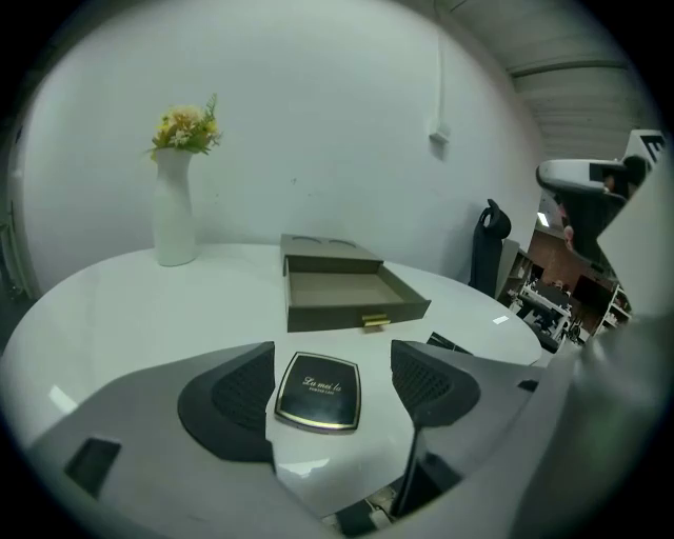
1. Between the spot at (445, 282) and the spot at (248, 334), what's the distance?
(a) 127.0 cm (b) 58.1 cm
(b)
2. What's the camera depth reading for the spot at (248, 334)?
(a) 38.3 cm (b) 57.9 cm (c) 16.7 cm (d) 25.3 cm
(c)
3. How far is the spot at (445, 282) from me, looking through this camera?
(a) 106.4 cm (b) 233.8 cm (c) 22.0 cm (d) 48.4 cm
(d)
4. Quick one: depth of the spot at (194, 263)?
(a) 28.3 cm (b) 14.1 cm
(a)
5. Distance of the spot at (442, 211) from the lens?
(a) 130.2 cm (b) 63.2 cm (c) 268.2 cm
(b)
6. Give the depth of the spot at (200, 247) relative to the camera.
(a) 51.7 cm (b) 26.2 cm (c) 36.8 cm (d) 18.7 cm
(c)
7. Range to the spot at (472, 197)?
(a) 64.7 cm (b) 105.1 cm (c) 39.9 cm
(a)
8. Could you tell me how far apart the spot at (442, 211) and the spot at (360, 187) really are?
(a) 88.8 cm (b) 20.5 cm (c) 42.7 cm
(c)
